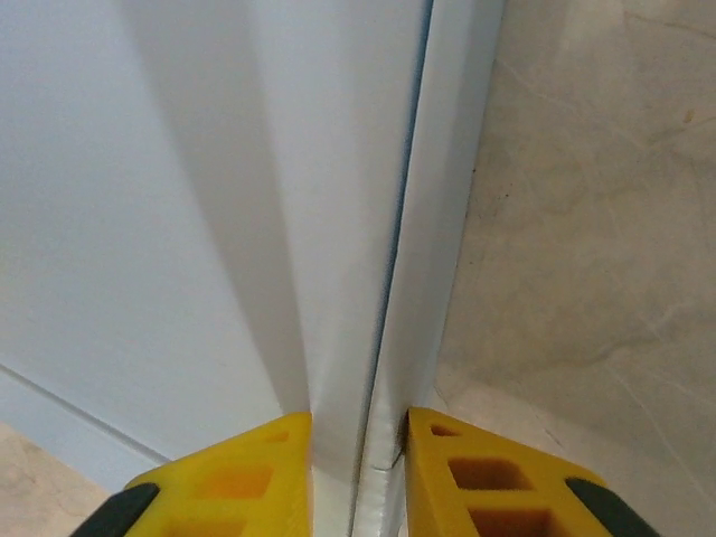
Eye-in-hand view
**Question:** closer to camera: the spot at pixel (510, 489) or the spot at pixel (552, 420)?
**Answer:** the spot at pixel (510, 489)

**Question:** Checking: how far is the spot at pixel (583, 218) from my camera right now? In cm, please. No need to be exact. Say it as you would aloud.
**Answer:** nine centimetres

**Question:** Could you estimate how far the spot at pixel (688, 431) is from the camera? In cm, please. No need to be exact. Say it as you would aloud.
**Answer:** nine centimetres

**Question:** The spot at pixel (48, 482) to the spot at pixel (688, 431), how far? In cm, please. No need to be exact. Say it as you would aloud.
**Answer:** twenty-seven centimetres

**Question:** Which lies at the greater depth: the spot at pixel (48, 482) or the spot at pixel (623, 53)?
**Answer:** the spot at pixel (48, 482)

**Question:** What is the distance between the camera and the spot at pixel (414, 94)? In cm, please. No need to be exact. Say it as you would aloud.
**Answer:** eight centimetres

